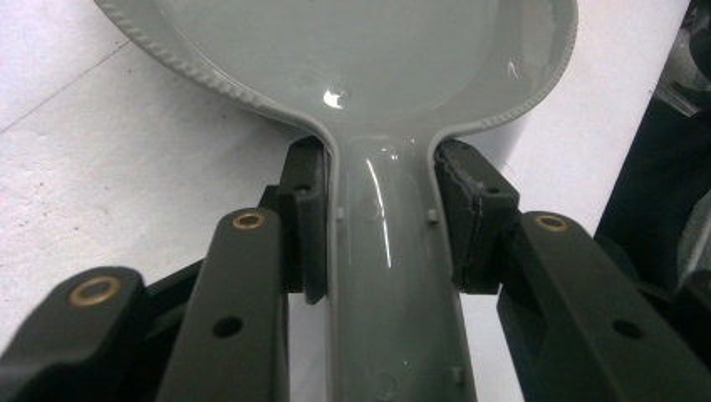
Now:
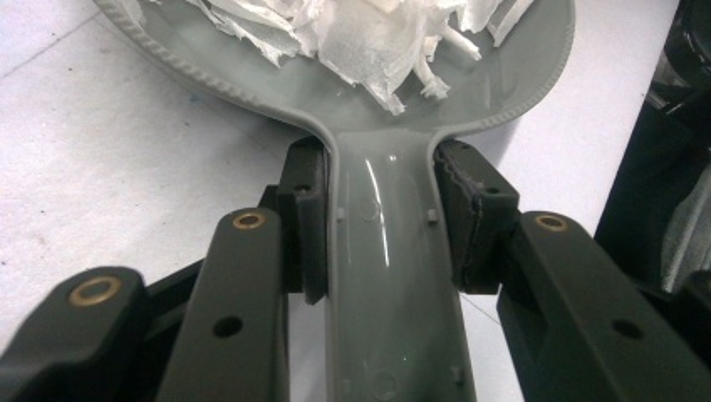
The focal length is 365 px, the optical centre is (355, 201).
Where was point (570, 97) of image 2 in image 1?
[576, 93]
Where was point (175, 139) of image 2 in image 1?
[186, 138]
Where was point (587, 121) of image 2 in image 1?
[594, 116]
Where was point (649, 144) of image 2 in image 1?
[663, 142]
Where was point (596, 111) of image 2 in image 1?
[602, 106]
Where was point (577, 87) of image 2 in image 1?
[583, 84]
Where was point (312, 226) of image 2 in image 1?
on the gripper
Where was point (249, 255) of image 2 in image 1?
on the gripper
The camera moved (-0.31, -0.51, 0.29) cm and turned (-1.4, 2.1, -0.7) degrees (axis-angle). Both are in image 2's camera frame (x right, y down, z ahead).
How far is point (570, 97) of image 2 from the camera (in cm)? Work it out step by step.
In image 1: (576, 93)
Lens distortion: small
Without the rotation = (576, 93) rotated by (1.4, -2.1, 0.7) degrees = (561, 88)
Shift in x = 561 - 570 = -9 px, too small to triangulate
Depth by eye ≈ 17.3 cm
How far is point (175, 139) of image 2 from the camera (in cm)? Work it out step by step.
In image 1: (186, 138)
Lens distortion: small
Without the rotation = (186, 138) rotated by (1.4, -2.1, 0.7) degrees = (169, 125)
Shift in y = 125 - 139 = -14 px
Pixels from centre = 125 - 201 = -76 px
Depth = (focal length × move down - pixels from centre × move ahead) / shift = (365 × (-0.51) - (-76) × 0.29) / (-14) = (-186.15 - (-22.04)) / (-14) = -164.11 / (-14) = 11.7 cm
